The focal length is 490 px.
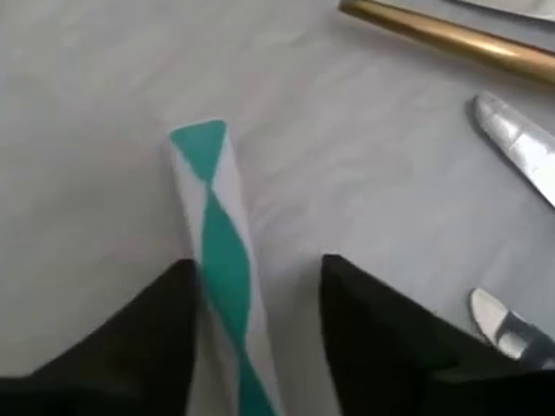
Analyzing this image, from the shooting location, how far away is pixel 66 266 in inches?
4.31

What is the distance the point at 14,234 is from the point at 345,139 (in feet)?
0.28

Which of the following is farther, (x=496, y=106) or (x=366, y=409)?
(x=496, y=106)

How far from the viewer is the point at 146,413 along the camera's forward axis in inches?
2.33

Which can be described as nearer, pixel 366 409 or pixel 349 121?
pixel 366 409

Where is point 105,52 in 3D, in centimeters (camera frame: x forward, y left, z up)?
(12.0, 4.5, 4.0)

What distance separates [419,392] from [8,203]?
97 millimetres

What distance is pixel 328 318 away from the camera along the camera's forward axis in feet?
0.32

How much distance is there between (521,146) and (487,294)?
37 millimetres

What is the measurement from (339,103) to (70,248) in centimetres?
7.6

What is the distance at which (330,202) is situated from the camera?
0.400 feet

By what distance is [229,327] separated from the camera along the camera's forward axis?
10.9 cm

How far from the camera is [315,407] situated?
0.11 metres

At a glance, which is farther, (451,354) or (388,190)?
(388,190)

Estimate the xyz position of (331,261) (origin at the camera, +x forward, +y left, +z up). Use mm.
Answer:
(107, -11, -11)

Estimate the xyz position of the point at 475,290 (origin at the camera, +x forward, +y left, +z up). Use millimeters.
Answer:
(123, -46, -19)

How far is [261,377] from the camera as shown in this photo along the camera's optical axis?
0.11 metres

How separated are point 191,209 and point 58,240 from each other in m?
0.03

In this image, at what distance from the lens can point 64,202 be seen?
0.11m

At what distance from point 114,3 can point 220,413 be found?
10.6cm

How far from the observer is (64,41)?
119mm
